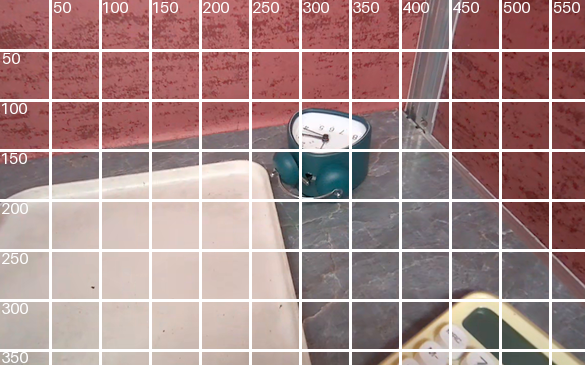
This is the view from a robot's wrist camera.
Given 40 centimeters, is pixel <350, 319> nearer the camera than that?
yes

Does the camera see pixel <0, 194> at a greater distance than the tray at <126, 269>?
yes

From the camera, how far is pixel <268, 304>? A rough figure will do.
approximately 26 centimeters

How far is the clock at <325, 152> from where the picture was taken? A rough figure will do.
approximately 33 centimeters

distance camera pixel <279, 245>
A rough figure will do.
approximately 29 centimeters

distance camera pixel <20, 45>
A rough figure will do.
approximately 39 centimeters

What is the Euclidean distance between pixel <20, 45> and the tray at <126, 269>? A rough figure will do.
approximately 29 centimeters

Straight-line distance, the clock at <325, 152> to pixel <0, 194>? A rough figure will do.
approximately 35 centimeters

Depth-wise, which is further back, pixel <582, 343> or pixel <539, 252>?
pixel <539, 252>

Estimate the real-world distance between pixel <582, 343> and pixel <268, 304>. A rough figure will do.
approximately 22 centimeters

